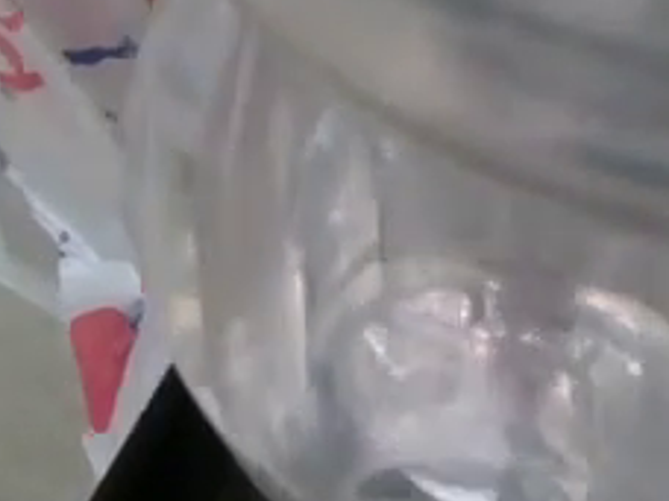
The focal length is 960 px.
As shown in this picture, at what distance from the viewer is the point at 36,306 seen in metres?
0.287

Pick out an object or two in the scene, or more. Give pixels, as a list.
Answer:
- clear bottle (638,335)

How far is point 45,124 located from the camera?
0.599 feet

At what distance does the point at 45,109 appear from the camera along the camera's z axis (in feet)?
0.602

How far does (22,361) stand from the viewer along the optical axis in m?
0.296

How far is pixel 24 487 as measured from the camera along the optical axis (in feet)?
1.033
